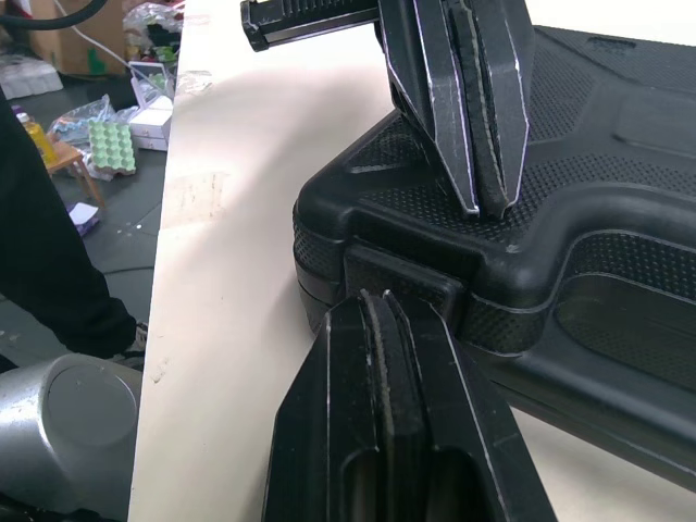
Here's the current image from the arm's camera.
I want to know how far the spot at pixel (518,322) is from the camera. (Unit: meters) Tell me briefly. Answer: The z-distance from the camera to the spot at pixel (518,322) is 0.090m.
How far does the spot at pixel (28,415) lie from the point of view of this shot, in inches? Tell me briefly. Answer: In this image, the depth of the spot at pixel (28,415) is roughly 9.1in.
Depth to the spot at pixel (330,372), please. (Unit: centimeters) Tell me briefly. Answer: Relative to the camera, the spot at pixel (330,372) sits at a depth of 6.3cm.
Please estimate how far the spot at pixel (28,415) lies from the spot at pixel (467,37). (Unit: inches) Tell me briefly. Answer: distance from the spot at pixel (28,415) to the spot at pixel (467,37) is roughly 10.9in
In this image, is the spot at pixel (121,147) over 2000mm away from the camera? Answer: no
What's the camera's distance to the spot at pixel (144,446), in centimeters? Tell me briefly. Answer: The z-distance from the camera to the spot at pixel (144,446) is 11.7cm.
